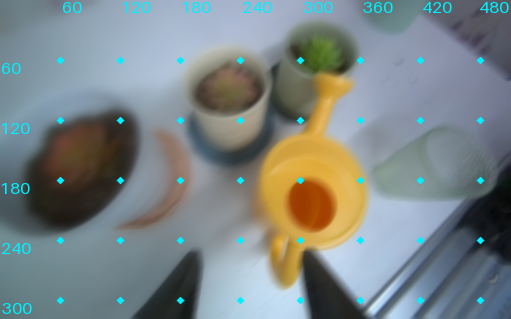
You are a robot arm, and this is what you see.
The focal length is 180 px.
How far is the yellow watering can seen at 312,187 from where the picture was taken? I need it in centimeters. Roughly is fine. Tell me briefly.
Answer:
Close to 16 centimetres.
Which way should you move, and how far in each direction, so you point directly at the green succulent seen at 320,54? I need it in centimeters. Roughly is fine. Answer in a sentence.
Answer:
It needs 9 centimetres to the right and 10 centimetres up.
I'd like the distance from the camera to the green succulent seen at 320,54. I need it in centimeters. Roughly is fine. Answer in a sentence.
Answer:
It's roughly 24 centimetres from the lens.
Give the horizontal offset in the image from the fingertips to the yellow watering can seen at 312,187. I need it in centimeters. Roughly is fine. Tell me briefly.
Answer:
Should be 5 centimetres to the right.
